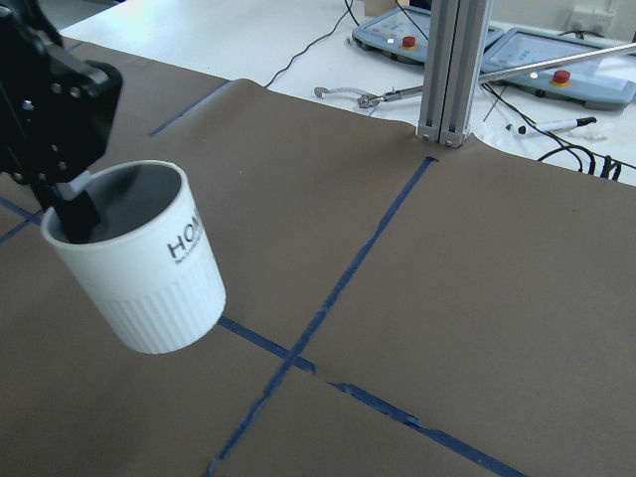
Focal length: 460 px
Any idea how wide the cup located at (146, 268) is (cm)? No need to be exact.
8 centimetres
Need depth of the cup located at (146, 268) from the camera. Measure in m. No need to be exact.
0.27 metres
